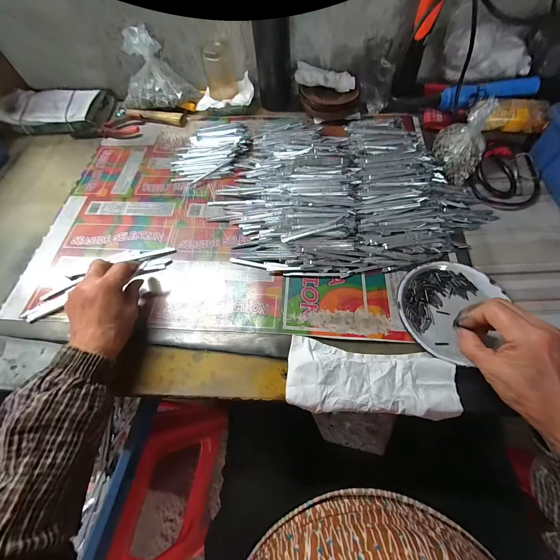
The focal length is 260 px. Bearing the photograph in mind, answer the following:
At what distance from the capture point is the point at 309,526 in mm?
291

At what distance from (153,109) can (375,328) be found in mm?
608

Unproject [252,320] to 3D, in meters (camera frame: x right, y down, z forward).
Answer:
(-0.036, 0.053, 0.335)

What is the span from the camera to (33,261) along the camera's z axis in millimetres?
406

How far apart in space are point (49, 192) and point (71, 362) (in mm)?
390

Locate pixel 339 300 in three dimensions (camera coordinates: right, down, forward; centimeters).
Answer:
(7.9, 2.7, 34.6)

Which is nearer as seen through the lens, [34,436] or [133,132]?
[34,436]

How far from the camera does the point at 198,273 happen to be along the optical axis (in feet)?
1.235

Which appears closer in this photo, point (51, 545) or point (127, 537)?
point (51, 545)

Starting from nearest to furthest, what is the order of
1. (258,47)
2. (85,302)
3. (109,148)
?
(85,302)
(258,47)
(109,148)

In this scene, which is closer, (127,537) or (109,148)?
(127,537)

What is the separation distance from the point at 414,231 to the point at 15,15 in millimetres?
826

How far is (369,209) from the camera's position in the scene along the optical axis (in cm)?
37.5

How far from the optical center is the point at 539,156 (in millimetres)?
435

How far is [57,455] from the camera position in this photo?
230 mm

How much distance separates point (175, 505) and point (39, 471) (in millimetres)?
744

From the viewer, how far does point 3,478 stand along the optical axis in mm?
210

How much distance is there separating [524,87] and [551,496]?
62.5 cm

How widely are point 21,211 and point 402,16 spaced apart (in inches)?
30.21

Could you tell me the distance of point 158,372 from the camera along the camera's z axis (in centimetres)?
31.0

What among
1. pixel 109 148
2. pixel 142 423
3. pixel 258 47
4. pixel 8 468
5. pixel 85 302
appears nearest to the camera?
pixel 8 468

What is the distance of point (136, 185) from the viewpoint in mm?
469

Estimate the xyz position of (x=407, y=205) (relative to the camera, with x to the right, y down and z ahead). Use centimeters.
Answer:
(18.2, -10.6, 36.9)
